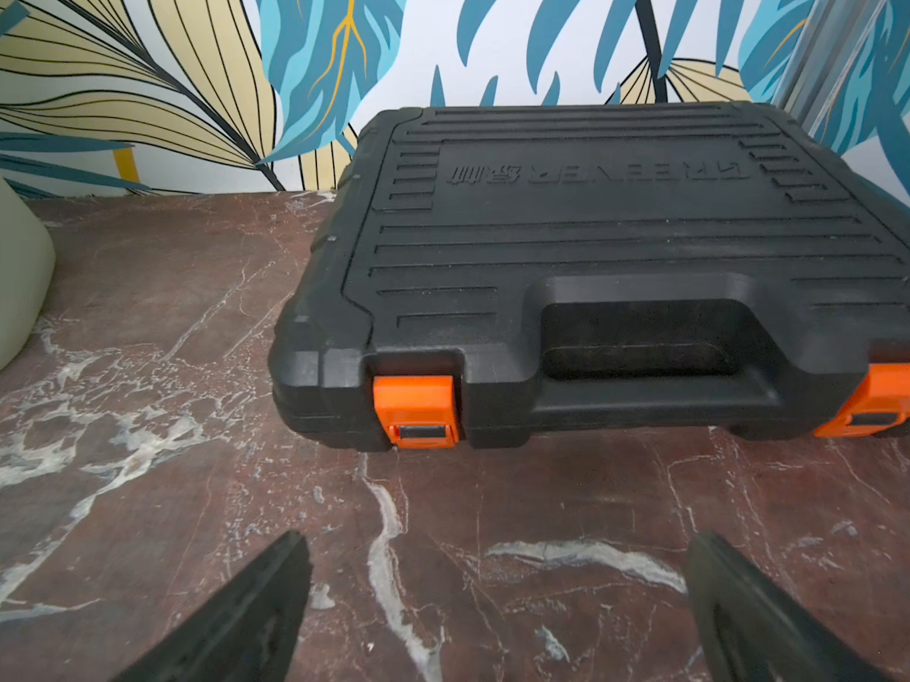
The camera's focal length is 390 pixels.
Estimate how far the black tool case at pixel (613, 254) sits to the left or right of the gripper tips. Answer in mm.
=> Right 63 mm
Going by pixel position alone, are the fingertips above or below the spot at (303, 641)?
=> Above
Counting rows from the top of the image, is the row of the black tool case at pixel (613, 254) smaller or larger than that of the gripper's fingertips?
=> Smaller
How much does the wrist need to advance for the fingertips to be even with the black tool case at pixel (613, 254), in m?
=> Approximately 0.148 m
